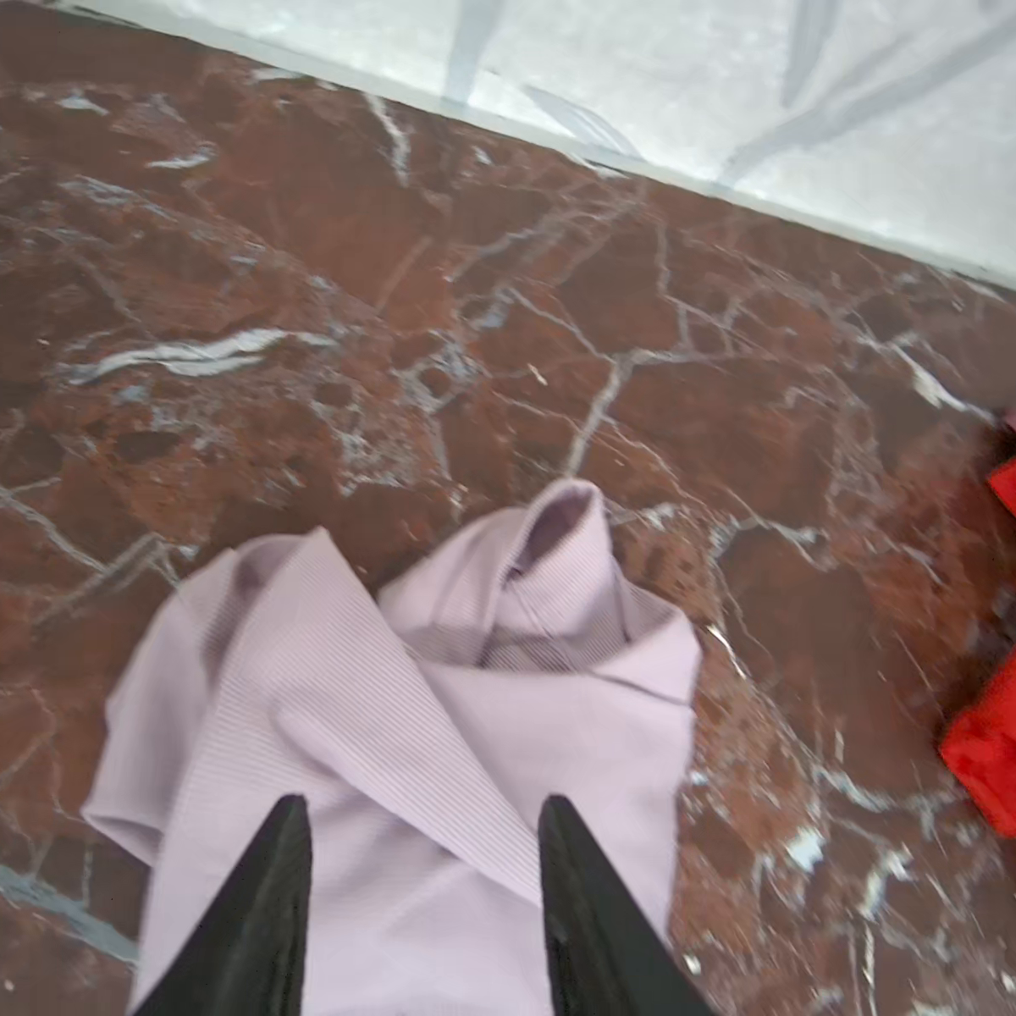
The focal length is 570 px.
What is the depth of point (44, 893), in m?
0.211
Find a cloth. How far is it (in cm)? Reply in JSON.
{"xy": [416, 704], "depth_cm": 19.3}
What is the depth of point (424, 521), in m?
0.282
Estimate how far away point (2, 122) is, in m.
0.295
